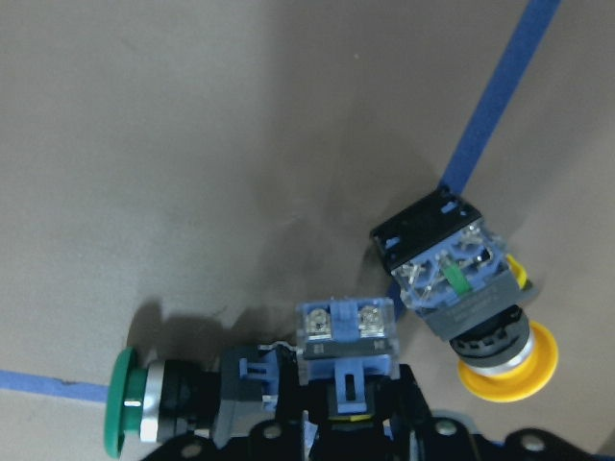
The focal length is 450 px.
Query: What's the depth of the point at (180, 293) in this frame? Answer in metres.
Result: 0.170m
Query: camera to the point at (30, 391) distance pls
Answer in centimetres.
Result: 18.3cm
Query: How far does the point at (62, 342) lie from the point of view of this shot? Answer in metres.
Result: 0.174m
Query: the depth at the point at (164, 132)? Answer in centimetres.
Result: 14.1cm
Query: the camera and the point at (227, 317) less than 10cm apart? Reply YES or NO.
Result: NO
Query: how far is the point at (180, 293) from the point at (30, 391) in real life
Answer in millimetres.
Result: 80mm
